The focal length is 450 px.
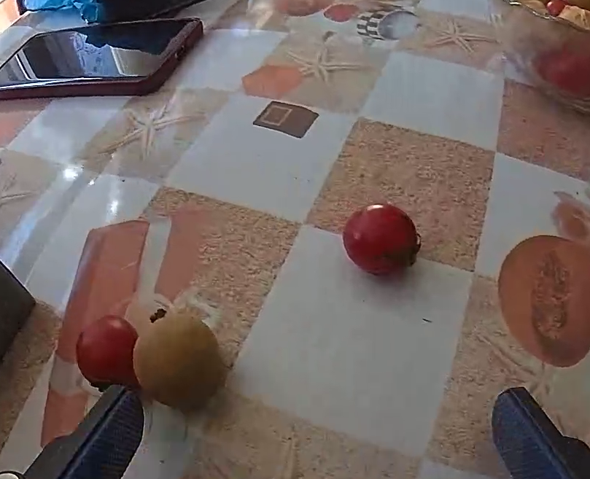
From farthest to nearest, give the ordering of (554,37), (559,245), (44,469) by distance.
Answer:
(554,37), (559,245), (44,469)

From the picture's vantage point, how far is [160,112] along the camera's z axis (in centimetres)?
21.4

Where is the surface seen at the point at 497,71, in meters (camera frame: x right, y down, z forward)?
(0.108, -0.092, 0.214)

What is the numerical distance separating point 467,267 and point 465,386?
43mm

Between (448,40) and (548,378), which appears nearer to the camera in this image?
(548,378)

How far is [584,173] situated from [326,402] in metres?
0.148

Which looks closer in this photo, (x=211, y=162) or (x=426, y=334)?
(x=426, y=334)

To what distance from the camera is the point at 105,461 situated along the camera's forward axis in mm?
87

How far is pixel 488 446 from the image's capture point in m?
0.110

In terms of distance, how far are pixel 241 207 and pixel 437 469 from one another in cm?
11.5

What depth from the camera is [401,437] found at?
0.116m

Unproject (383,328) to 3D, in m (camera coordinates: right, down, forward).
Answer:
(0.028, 0.028, 0.136)

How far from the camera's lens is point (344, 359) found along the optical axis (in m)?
0.132

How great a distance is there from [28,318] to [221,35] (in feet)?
0.648

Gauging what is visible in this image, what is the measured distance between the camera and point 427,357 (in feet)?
0.424

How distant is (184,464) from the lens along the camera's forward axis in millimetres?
116

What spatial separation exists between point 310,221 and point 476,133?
88mm

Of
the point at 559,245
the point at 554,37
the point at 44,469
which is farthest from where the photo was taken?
the point at 554,37

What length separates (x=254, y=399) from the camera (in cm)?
12.7

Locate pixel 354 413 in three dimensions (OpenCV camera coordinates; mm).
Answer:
(17, 50, 121)

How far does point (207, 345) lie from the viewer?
0.392 feet

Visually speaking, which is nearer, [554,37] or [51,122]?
[554,37]

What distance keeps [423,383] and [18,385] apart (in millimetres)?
139
